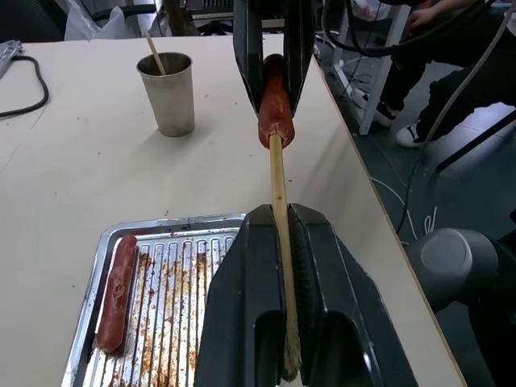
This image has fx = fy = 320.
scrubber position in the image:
No scrubber visible
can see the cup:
Yes
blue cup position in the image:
Blue cup not found
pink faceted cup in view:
No
